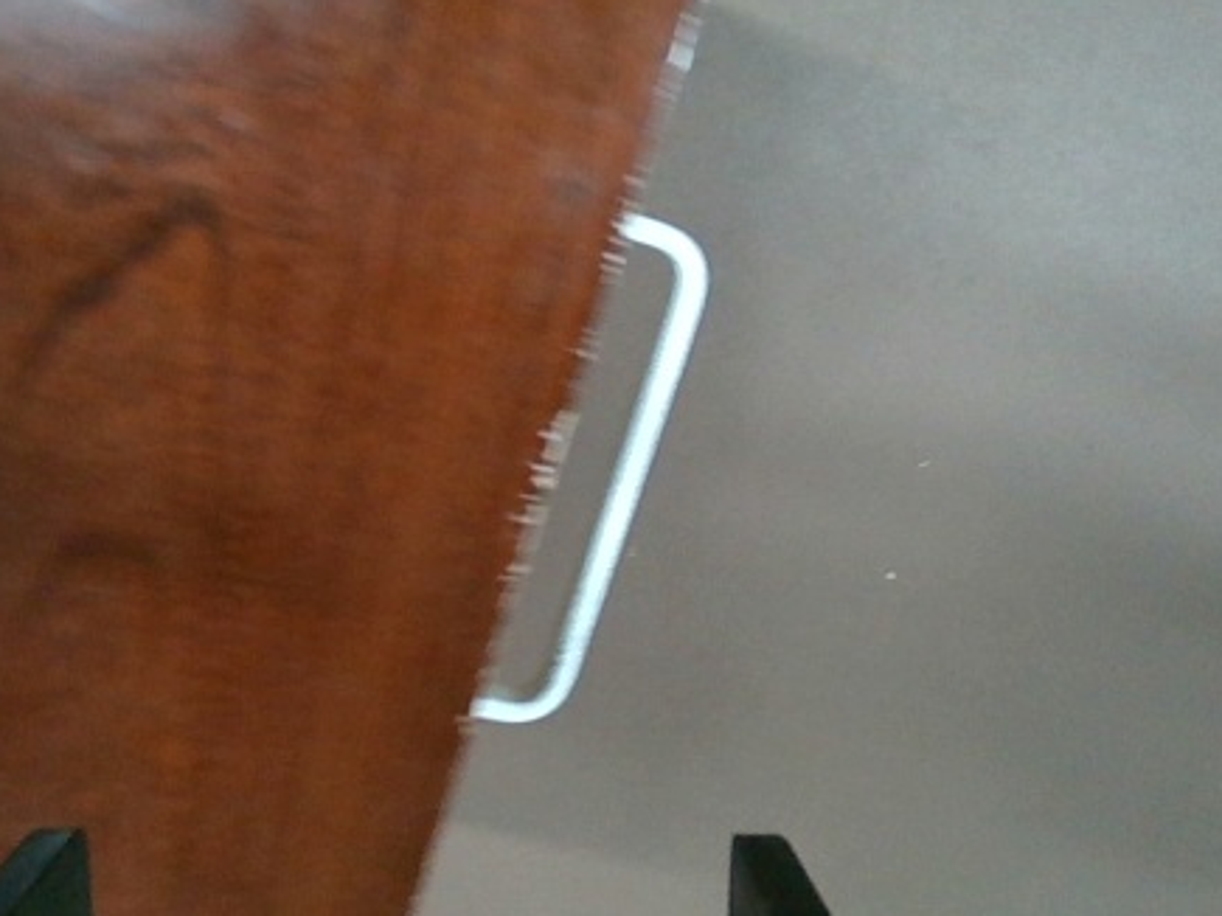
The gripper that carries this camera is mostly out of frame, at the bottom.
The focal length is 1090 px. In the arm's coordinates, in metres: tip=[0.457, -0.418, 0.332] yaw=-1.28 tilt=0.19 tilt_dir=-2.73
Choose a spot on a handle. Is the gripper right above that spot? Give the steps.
Handle: pixel (560, 684)
Spot straight below the gripper: (425, 585)
Gap right in the picture ≈ 0.055 m
Gap up in the picture ≈ -0.136 m
Picture right, in the arm's axes = (cos(yaw), sin(yaw)) = (cos(-1.28), sin(-1.28)) = (0.287, -0.958)
Picture up, in the arm's axes = (-sin(yaw), cos(yaw)) = (0.958, 0.287)
Move = gap right * picture right + gap up * picture up = 0.055 * (0.287, -0.958) + (-0.136) * (0.958, 0.287) = (-0.115, -0.092) m
Goal = tip + move = (0.457, -0.418) + (-0.115, -0.092) = (0.342, -0.510) m
Length of the move = sqrt((-0.115)^2 + (-0.092)^2) = 0.147 m
Lined up (within 0.02 m)? 0.147 >= 0.02, so no
